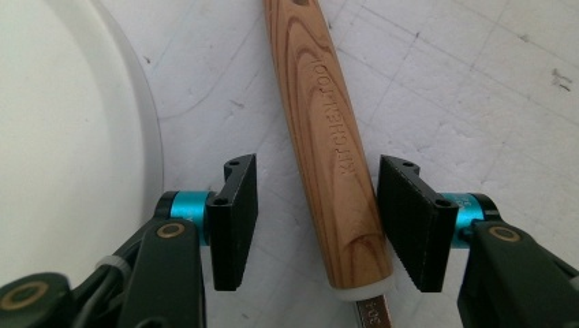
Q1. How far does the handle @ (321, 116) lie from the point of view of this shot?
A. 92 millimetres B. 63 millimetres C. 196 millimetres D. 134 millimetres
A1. A

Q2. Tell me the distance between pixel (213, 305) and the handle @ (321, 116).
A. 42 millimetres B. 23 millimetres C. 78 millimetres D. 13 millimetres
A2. C

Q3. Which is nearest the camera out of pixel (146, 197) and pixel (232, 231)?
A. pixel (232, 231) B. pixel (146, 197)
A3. A

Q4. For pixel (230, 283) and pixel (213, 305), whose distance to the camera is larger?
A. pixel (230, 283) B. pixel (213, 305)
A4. B

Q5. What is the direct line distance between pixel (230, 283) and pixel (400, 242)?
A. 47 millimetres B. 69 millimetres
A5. A

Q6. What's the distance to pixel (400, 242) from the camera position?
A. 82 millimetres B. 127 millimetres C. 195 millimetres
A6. A

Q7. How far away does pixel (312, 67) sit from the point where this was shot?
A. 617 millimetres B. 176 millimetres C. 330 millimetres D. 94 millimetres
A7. D

